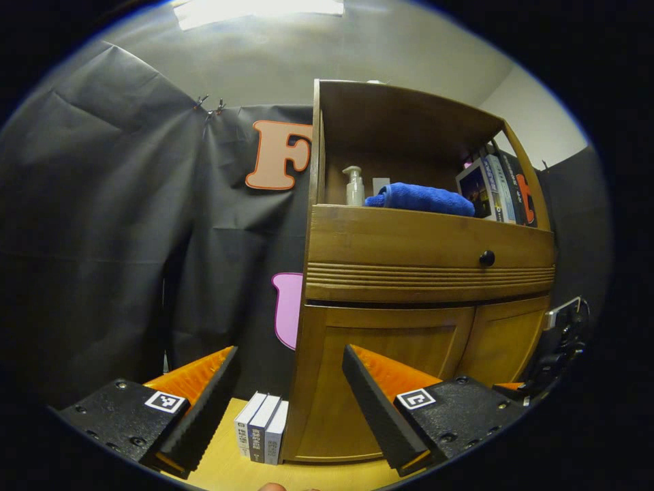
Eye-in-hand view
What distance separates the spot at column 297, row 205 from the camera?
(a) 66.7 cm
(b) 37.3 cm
a
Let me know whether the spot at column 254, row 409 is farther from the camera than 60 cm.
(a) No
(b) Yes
a
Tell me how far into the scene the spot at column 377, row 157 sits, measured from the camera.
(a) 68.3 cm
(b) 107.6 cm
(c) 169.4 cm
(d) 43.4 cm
a
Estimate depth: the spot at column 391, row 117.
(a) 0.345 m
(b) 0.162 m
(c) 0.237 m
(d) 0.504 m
d
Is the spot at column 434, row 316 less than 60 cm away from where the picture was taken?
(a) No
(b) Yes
b
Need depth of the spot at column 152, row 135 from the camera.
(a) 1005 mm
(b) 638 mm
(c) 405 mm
c
